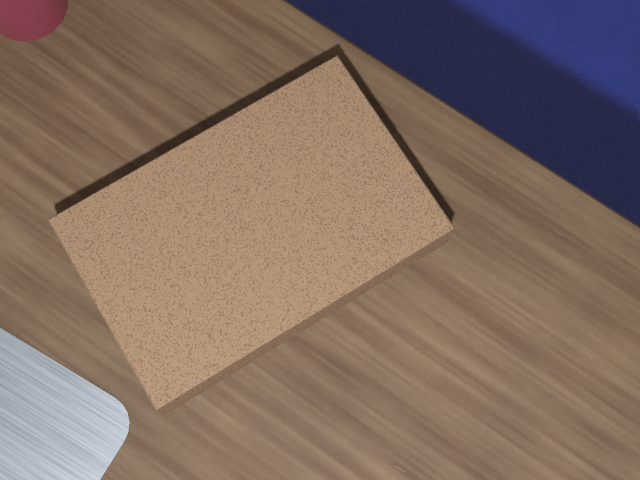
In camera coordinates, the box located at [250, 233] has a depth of 48.1 cm.
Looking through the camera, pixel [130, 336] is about 46.7 cm away.
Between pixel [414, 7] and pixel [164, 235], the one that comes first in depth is pixel [164, 235].
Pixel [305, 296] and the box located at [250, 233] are 4.3 cm apart.
